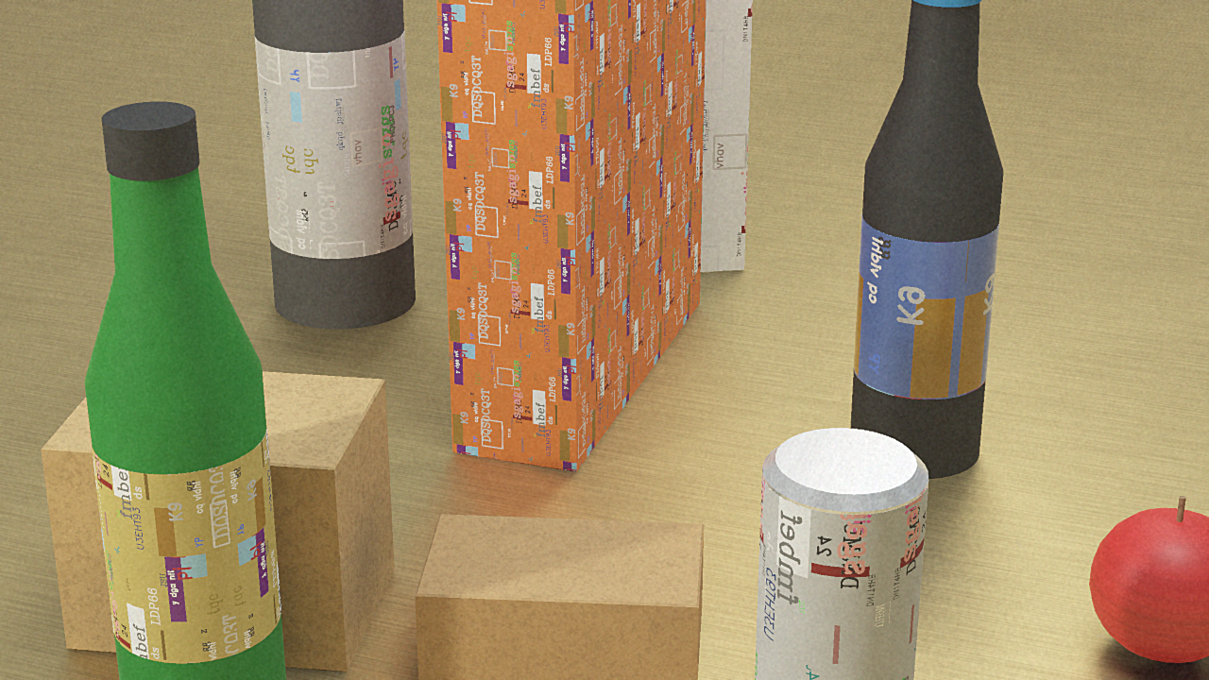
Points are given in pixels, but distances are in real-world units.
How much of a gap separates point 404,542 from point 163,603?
7.01 inches

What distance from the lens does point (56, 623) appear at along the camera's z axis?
811 mm

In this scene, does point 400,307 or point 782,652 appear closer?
point 782,652

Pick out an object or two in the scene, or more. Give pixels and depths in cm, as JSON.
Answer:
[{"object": "bottle", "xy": [178, 427], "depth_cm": 67.7}]

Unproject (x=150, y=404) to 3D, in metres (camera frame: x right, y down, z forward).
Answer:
(-0.150, 0.021, 0.673)

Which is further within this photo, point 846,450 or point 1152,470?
point 1152,470

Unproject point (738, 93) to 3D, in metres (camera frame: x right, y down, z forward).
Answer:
(0.072, -0.133, 1.099)

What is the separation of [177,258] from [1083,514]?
42.7cm

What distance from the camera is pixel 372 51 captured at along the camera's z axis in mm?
1017

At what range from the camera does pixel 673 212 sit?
102.5cm

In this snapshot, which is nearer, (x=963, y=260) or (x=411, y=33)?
(x=963, y=260)

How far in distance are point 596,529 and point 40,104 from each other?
76.7 centimetres

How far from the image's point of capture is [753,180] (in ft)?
4.187

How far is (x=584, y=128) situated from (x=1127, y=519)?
27.7 cm

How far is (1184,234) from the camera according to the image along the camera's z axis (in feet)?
3.913

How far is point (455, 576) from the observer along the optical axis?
76.8 centimetres

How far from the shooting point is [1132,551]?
76.7cm

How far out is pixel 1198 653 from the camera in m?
0.766
